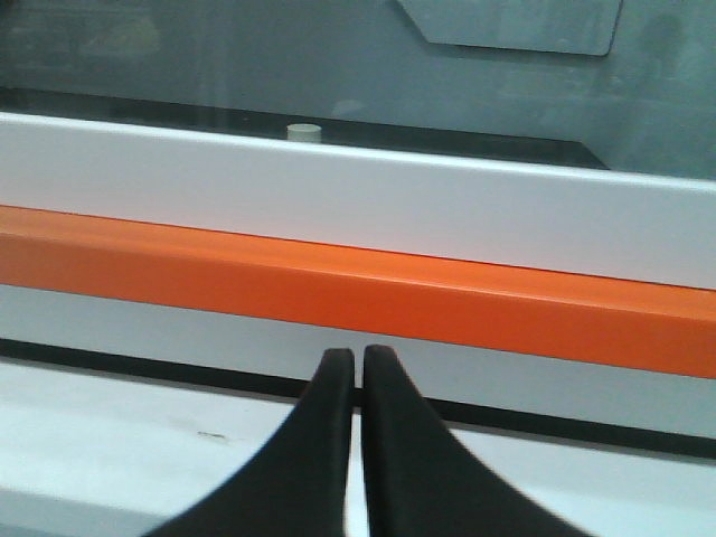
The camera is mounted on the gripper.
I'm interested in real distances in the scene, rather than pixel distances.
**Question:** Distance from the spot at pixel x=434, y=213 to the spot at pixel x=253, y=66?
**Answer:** It comes to 78.7 cm.

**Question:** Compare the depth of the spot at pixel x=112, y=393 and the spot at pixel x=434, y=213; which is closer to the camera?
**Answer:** The spot at pixel x=434, y=213 is the nearer one.

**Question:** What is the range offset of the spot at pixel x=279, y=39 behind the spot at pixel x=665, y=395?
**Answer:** Estimated 66.8 cm.

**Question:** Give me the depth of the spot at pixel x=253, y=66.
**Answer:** Close to 90.9 cm.

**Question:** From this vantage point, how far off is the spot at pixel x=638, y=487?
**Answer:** The spot at pixel x=638, y=487 sits about 21.3 cm away.

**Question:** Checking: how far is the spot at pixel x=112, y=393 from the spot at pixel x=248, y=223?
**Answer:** Best guess: 9.8 cm.

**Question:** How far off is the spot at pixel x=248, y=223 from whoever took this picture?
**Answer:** I'd say 21.8 cm.

